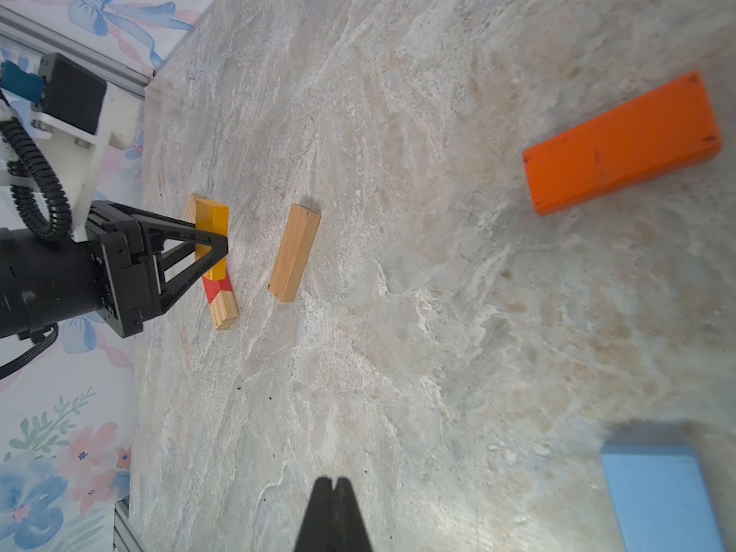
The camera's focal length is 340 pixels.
<question>In the real world, how wide is the orange block near (656, 133)?</question>
<answer>Around 3.1 centimetres, I'd say.</answer>
<question>depth of the blue block near (662, 504)</question>
<answer>Maybe 13.1 centimetres.</answer>
<question>How distant is the blue block near (662, 504) from the orange block near (656, 133)?</question>
<answer>Roughly 13.5 centimetres in a straight line.</answer>
